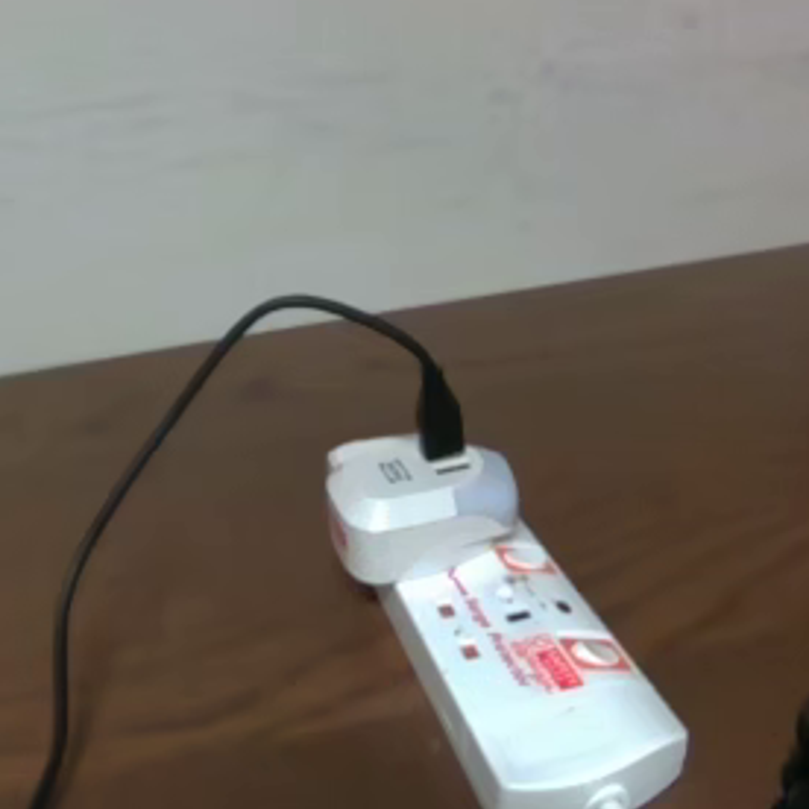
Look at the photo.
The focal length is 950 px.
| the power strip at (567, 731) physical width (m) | 0.062 |
